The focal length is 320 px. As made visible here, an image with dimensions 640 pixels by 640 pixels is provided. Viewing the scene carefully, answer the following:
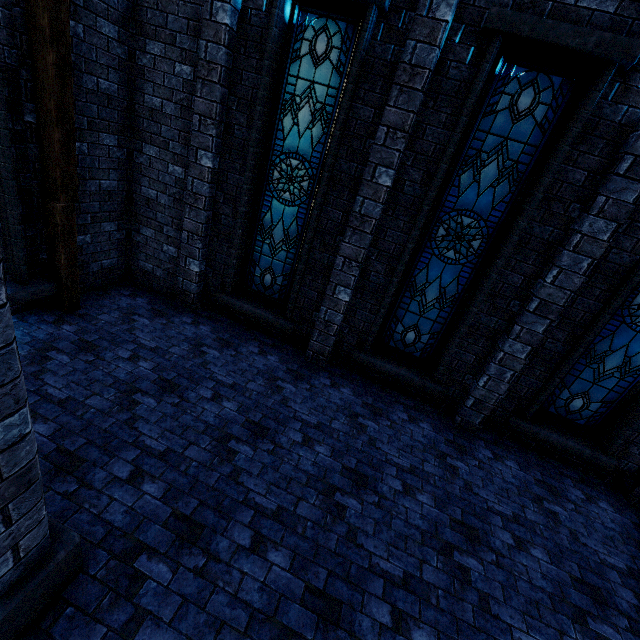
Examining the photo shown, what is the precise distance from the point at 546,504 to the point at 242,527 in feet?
14.8

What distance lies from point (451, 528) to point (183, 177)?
22.4 feet

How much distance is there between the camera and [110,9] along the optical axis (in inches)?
185

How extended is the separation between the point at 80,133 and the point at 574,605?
9.11m

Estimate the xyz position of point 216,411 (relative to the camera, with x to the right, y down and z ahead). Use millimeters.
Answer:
(-1478, 1307, 4570)

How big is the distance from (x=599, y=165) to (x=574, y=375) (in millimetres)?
3267

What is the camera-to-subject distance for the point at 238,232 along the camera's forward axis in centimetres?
592

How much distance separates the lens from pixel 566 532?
176 inches

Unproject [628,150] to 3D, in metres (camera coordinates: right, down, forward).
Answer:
(3.72, -2.05, 3.86)

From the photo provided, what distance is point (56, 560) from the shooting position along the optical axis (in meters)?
2.32

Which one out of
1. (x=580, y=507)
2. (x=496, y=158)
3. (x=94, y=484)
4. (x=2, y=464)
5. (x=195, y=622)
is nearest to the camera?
(x=2, y=464)

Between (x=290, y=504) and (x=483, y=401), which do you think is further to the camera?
(x=483, y=401)

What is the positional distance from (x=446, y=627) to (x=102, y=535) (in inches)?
132

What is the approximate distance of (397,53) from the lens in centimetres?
437

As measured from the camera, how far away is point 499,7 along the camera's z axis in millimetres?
3918

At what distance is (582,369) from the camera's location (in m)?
5.34

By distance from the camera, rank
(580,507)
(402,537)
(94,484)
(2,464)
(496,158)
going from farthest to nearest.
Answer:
(580,507) → (496,158) → (402,537) → (94,484) → (2,464)

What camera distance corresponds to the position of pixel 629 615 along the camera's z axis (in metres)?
3.70

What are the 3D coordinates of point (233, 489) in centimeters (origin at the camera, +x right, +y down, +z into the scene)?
(-99, 194, 366)

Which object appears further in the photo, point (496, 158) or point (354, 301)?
point (354, 301)

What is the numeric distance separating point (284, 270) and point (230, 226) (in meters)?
1.30

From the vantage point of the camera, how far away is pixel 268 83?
495 cm

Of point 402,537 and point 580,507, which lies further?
point 580,507
